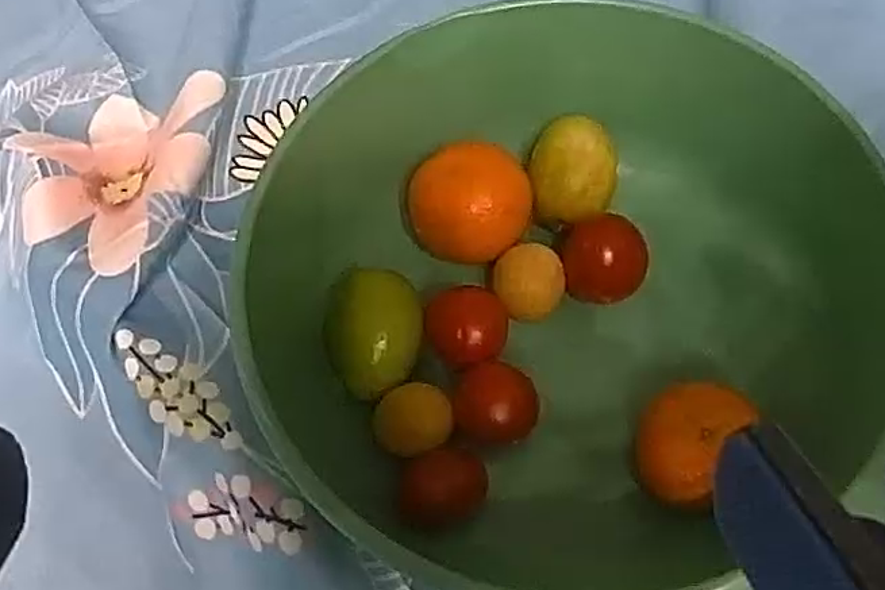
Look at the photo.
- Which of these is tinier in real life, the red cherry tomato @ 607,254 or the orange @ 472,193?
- the red cherry tomato
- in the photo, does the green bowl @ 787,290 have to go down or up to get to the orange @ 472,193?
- up
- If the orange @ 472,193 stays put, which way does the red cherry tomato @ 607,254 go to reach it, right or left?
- left
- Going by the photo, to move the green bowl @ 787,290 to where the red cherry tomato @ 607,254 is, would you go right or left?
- left
